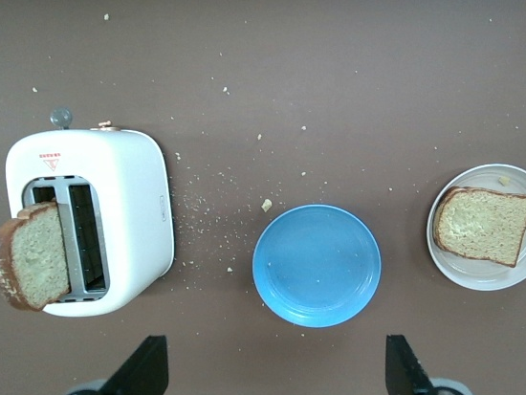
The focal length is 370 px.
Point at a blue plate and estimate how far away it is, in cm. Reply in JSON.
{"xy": [316, 268], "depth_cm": 58.9}
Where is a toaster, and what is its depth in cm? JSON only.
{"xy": [103, 172], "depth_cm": 41.2}
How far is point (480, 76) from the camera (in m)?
0.546
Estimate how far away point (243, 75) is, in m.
0.549
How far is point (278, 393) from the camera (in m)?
0.629
